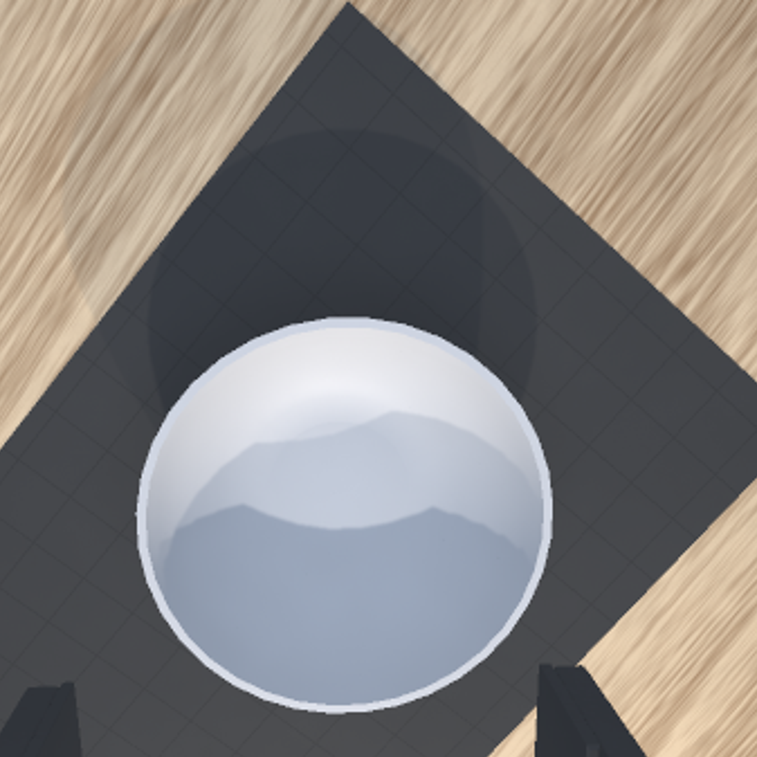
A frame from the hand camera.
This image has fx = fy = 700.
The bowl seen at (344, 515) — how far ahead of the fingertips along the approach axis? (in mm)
It's 152 millimetres.
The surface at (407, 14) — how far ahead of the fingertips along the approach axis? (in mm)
It's 161 millimetres.
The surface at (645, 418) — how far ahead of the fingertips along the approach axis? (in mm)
It's 158 millimetres.
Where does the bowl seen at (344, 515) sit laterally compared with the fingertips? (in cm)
1.6 centimetres right, approximately.
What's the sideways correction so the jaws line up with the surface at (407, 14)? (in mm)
Maybe 37 millimetres right.
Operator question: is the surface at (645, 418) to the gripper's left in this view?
No.
